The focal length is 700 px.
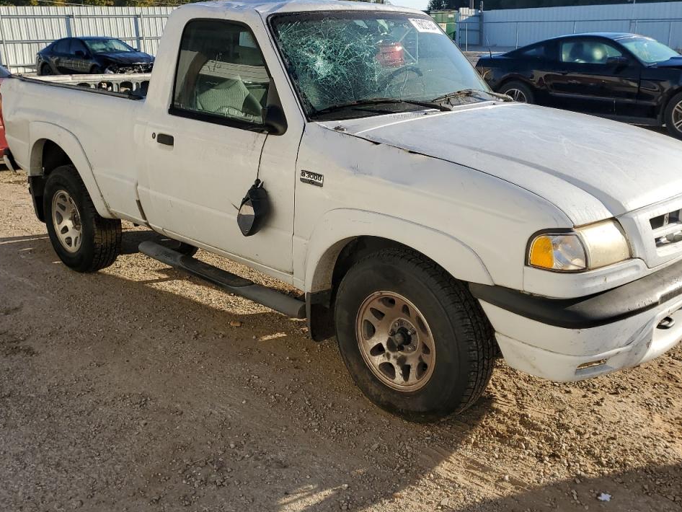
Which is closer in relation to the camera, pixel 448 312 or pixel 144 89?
pixel 448 312

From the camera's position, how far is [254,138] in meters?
3.75

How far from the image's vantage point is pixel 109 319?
4863mm

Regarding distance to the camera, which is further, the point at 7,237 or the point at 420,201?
the point at 7,237

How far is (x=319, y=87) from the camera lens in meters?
3.71

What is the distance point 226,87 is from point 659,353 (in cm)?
267

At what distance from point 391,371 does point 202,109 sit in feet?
6.27

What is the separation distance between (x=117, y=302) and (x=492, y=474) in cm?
312

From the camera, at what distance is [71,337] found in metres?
4.58

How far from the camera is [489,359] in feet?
10.3

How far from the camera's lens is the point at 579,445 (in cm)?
336

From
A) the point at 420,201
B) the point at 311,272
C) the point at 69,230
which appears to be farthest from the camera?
the point at 69,230

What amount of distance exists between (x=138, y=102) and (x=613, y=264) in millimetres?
3146

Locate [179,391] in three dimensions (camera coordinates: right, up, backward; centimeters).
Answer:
(-90, -75, -389)

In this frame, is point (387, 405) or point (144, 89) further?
point (144, 89)

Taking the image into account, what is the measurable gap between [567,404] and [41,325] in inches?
135

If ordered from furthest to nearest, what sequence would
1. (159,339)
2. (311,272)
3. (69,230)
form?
(69,230)
(159,339)
(311,272)

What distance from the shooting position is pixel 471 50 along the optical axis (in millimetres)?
37976

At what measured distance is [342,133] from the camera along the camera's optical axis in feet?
11.2

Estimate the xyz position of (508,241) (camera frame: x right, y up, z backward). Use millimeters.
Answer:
(667, 57, -2789)

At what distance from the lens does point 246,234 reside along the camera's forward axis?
3771 mm

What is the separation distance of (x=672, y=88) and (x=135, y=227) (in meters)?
8.00

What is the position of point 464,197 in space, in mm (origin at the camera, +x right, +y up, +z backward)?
(514, 242, -2905)
